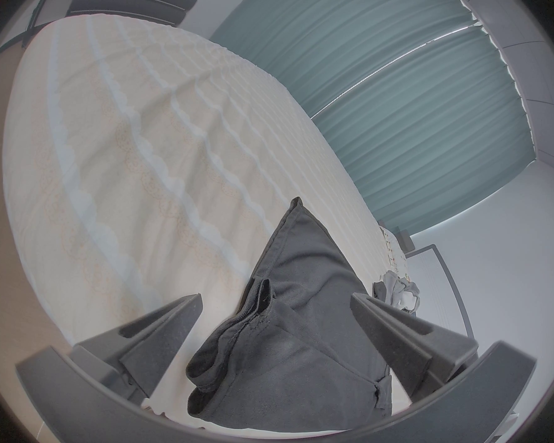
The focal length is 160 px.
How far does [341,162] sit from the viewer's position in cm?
150.2

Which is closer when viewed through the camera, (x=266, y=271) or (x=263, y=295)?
(x=263, y=295)

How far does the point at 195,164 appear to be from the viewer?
159 millimetres

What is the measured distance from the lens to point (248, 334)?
0.377 feet

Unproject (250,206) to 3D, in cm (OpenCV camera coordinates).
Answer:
(-3.4, -1.9, 20.1)

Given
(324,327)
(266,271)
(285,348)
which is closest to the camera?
(285,348)

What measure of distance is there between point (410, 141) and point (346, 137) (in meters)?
0.626

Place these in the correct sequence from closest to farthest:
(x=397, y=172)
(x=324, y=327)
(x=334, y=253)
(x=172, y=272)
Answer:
(x=172, y=272) → (x=324, y=327) → (x=334, y=253) → (x=397, y=172)

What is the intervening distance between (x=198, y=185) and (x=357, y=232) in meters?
0.599

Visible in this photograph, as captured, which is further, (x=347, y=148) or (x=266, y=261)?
(x=347, y=148)

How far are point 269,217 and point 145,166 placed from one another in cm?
15.9

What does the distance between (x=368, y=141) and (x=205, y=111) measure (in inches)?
62.69

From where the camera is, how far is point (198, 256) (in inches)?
4.91

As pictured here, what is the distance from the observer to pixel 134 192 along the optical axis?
0.102 meters

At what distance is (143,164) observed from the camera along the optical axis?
4.56 inches

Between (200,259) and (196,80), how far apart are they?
313 millimetres

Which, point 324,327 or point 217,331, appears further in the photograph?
point 324,327

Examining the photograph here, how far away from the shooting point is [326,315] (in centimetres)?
21.7

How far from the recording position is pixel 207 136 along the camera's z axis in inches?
7.46

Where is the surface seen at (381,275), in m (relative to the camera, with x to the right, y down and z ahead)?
(0.465, 0.240, 0.628)

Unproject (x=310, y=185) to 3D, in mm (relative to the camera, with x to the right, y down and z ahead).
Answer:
(85, -90, 402)

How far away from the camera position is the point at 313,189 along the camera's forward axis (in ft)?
1.337

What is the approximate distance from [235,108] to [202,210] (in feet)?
0.838
